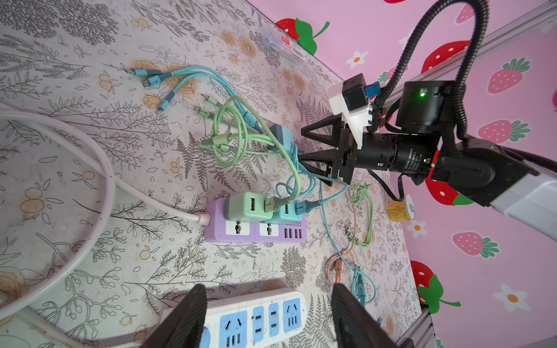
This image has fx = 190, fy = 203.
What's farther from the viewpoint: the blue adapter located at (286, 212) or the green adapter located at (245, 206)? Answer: Farther: the blue adapter
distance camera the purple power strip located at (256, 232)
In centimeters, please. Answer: 25.8 cm.
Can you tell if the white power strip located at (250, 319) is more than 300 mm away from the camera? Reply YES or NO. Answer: NO.
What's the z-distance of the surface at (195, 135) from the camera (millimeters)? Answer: Its depth is about 268 mm.
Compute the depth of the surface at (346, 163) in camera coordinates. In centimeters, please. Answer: Its depth is about 30.1 cm.
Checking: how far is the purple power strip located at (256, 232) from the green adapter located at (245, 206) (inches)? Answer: It's about 2.6 in.
